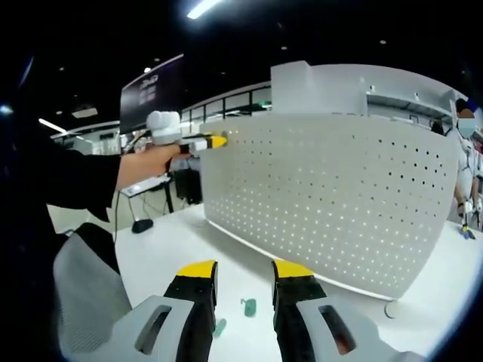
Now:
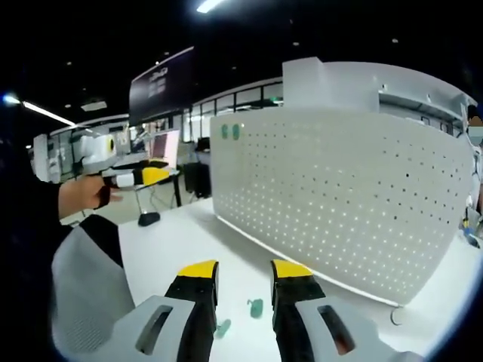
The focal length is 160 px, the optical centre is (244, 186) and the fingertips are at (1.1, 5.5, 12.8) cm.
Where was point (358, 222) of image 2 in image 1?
[343, 221]
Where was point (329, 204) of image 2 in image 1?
[315, 205]
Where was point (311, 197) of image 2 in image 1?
[297, 199]
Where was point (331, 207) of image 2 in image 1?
[317, 207]
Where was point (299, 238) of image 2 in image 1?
[288, 239]
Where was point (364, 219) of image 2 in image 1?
[350, 217]
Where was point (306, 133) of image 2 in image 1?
[294, 137]
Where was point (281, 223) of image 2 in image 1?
[270, 225]
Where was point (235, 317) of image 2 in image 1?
[230, 316]
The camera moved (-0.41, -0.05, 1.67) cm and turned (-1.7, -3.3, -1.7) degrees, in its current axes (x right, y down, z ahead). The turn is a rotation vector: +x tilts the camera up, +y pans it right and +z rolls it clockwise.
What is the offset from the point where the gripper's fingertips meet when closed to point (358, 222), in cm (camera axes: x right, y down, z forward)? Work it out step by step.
Match in image 1: (343, 221)
Lens distortion: too large to triangulate
Depth: about 23.8 cm
Right of the camera: about 21.3 cm
Down from the camera: about 6.7 cm
Offset = (right, down, depth) - fingertips = (21.3, 6.7, 23.8) - (1.1, 5.5, 12.8) = (20.2, 1.2, 11.0) cm
Between the fingers? no
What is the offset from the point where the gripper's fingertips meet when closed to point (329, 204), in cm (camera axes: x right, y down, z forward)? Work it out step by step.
Match in image 1: (315, 205)
Lens distortion: too large to triangulate
Depth: about 27.9 cm
Right of the camera: about 16.6 cm
Down from the camera: about 3.6 cm
Offset = (right, down, depth) - fingertips = (16.6, 3.6, 27.9) - (1.1, 5.5, 12.8) = (15.5, -1.9, 15.1) cm
Between the fingers? no
